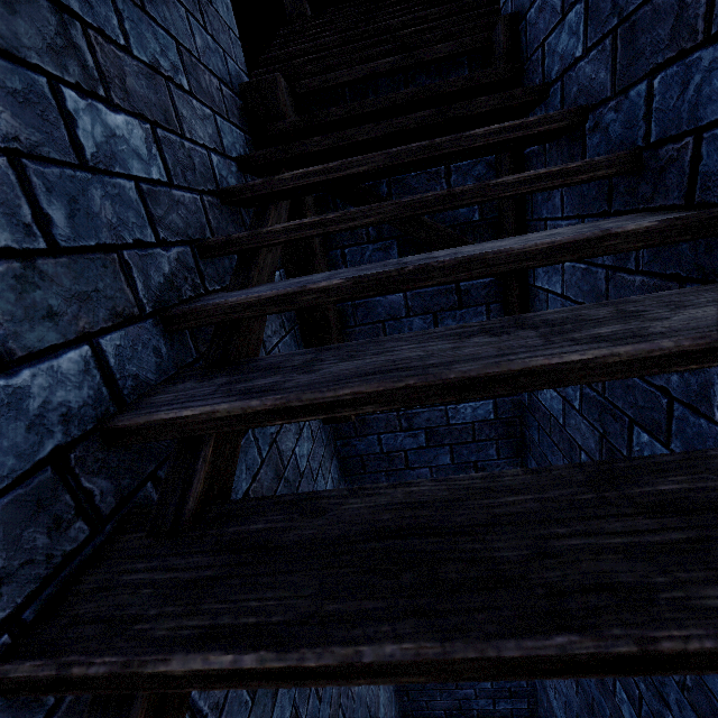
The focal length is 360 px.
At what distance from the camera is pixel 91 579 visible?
0.67m

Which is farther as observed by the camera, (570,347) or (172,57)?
(172,57)

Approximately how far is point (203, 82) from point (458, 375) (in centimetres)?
176

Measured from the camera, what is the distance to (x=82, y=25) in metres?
0.93

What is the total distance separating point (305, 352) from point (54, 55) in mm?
898

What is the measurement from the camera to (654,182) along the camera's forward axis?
1080 mm

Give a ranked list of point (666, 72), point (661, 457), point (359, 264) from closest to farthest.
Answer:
point (661, 457) → point (666, 72) → point (359, 264)

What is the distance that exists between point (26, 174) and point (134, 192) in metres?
0.32

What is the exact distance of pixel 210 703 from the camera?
1.02m

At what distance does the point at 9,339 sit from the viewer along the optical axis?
643 mm

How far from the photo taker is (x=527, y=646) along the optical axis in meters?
0.44

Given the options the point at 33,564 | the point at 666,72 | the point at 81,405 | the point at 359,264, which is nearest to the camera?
the point at 33,564

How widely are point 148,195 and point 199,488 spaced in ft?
2.88

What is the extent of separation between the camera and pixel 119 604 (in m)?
0.61

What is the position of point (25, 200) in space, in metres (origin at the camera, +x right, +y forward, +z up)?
(-0.66, 0.71, 0.31)

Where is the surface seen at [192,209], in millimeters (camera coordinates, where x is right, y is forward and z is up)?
(-614, 1323, 552)

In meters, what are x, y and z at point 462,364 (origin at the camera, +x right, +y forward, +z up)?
(0.21, 0.72, -0.01)

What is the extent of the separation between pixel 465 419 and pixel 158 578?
2531mm

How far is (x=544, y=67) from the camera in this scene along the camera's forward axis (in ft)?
5.33

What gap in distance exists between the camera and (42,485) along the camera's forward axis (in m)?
0.66

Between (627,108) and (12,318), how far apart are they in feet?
5.66

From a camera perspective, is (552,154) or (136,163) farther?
(552,154)

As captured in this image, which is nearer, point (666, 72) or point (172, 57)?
point (666, 72)
